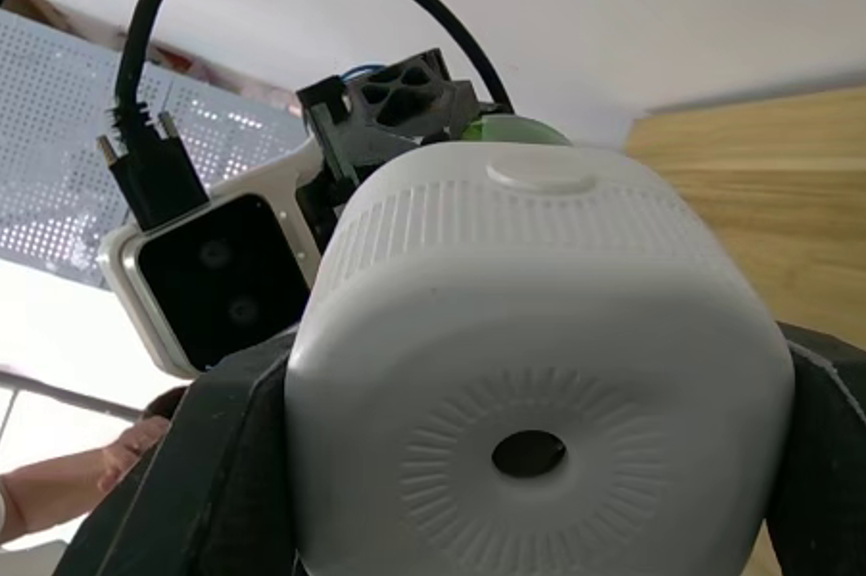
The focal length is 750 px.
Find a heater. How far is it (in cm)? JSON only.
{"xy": [544, 434], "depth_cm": 8.6}
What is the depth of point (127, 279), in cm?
20.0
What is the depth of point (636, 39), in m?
0.57
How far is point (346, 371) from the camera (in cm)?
7.7
